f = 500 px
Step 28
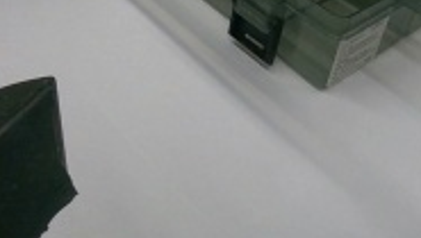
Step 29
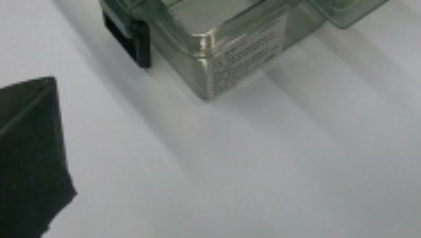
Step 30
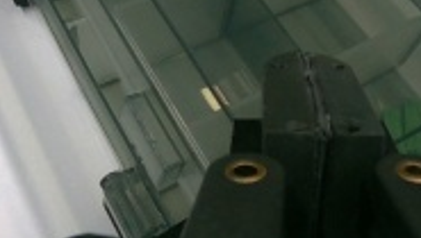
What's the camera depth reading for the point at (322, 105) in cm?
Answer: about 8.6 cm
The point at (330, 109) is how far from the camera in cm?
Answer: about 8.4 cm
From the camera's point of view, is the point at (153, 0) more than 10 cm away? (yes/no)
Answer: yes
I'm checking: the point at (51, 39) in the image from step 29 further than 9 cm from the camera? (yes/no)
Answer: yes
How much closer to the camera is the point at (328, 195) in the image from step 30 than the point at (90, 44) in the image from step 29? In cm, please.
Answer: 11.9 cm
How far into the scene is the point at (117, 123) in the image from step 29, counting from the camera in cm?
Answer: about 18.2 cm
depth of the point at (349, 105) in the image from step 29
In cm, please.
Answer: about 18.1 cm
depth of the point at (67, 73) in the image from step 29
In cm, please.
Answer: about 19.3 cm
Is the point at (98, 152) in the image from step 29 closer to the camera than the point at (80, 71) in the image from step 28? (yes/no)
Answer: yes
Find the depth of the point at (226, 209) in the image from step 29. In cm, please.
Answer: about 16.5 cm
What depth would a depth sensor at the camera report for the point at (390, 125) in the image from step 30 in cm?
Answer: about 19.4 cm
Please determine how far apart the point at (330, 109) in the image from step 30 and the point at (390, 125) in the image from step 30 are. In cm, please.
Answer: about 12.2 cm
